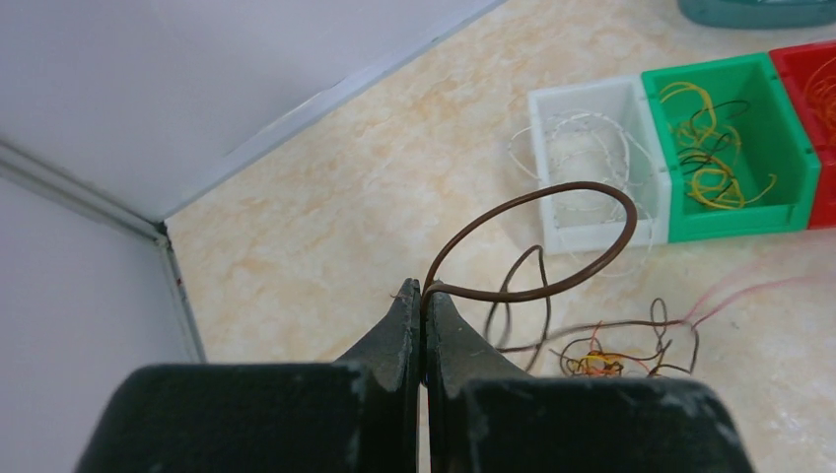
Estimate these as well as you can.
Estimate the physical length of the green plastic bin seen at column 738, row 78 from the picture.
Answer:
18.2 centimetres.
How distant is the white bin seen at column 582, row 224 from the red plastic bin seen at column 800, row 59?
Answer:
26.4 centimetres.
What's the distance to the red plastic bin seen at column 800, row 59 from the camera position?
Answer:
42.3 centimetres.
